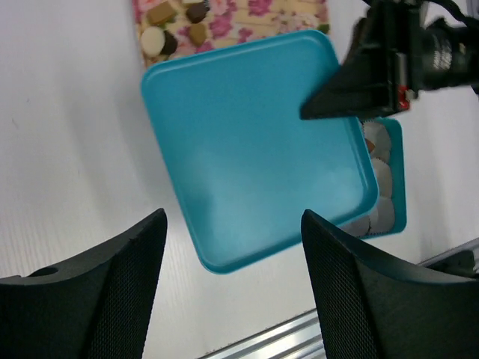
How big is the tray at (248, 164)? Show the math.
Real span ≈ 18.6 cm
Opposite edges: (228, 48), (297, 242)
Span in the image = sqrt((297 - 228)^2 + (242 - 48)^2) = 206 px
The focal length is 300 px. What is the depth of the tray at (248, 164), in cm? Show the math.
Distance = focal length * real span / span in the image = 300 * 18.6 / 206 = 27.1 cm
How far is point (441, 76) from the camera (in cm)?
26.6
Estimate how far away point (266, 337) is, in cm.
43.2
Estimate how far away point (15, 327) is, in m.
0.05
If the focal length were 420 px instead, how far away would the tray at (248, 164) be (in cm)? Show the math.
Distance = focal length * real span / span in the image = 420 * 18.6 / 206 = 37.9 cm
